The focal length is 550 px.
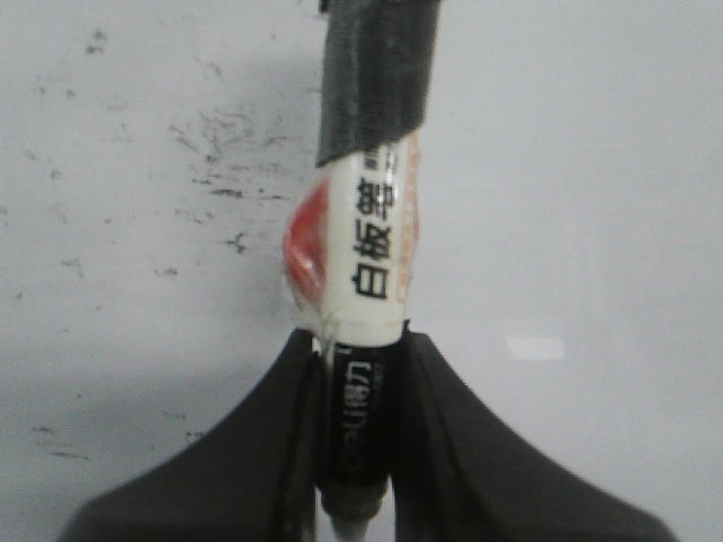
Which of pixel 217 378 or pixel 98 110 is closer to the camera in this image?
pixel 98 110

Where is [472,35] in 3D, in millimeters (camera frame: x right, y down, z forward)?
(30, -57, 151)

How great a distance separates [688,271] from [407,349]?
0.126 m

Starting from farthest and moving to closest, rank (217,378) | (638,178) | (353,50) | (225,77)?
(217,378)
(638,178)
(225,77)
(353,50)

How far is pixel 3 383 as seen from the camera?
0.188 metres

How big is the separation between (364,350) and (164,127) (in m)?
0.092

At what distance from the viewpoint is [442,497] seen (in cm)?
6.7

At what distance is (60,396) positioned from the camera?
0.192 m

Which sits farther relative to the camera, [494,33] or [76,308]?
[76,308]

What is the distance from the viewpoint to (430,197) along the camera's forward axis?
0.170 m

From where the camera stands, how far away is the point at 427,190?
16.9 cm

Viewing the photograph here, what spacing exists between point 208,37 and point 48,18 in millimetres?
40

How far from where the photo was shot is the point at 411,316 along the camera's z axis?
0.617 ft

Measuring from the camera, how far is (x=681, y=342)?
0.199 m

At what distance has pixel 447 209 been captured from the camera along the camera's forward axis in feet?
0.564

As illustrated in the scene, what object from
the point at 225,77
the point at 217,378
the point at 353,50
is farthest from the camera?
the point at 217,378

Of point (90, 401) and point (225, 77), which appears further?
point (90, 401)

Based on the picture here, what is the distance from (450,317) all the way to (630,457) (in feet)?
0.341

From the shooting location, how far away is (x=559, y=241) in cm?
17.9

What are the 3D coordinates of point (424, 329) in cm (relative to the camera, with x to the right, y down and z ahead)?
(2.1, 2.9, 19.0)

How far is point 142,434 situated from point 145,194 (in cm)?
9.2

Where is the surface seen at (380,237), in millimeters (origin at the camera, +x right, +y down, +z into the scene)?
(3, -2, 102)

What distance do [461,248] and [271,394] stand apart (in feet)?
0.330
